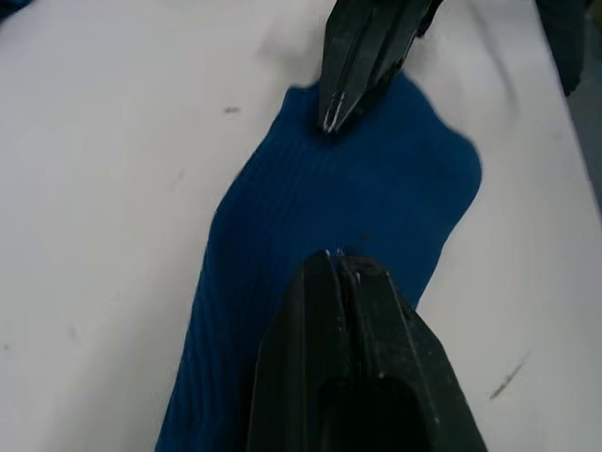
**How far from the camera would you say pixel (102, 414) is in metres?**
0.091

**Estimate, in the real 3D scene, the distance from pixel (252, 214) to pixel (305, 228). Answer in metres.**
0.018

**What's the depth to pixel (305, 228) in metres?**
0.120

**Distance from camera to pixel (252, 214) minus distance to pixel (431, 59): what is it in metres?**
-0.087

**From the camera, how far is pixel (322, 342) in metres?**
0.061

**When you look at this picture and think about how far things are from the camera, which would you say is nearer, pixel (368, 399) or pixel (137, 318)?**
pixel (368, 399)

